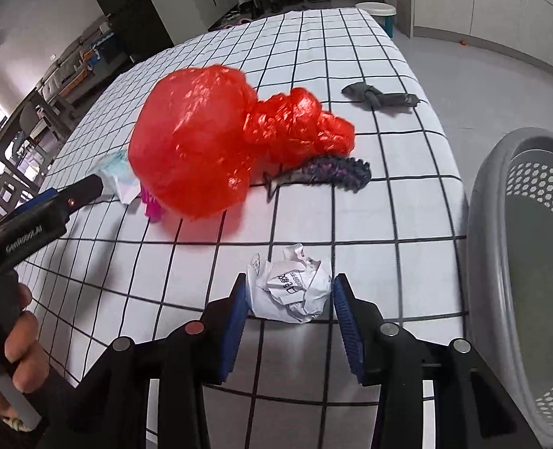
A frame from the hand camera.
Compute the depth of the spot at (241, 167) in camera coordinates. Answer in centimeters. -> 14.0
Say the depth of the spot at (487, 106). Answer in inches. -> 27.2
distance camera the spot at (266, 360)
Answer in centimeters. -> 12.4
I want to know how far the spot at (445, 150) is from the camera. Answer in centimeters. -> 15.3
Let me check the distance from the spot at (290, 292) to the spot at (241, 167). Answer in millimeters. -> 75
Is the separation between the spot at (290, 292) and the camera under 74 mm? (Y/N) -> N.
